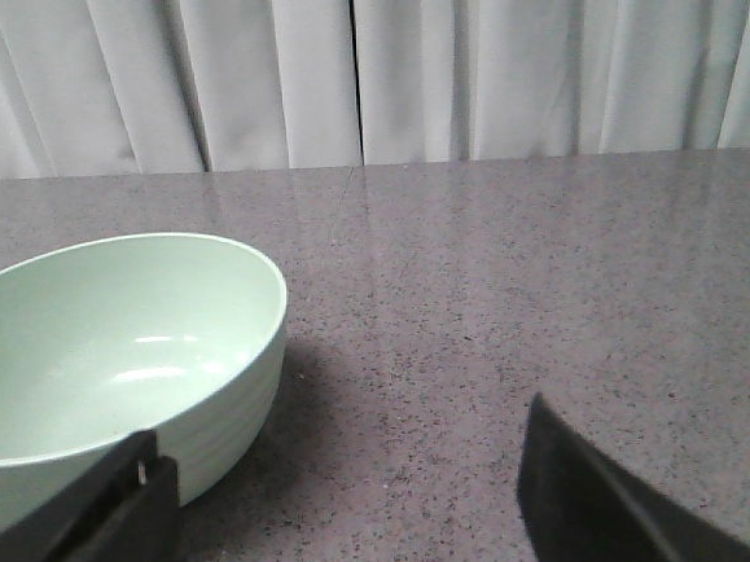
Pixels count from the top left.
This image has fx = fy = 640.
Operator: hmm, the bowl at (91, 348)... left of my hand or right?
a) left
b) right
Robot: a)
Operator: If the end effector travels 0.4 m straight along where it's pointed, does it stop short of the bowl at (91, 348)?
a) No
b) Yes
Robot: a)
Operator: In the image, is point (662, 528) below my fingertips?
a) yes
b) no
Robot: a)
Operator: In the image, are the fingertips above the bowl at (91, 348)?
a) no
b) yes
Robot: a)
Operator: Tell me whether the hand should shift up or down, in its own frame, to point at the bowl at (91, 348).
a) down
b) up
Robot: a)
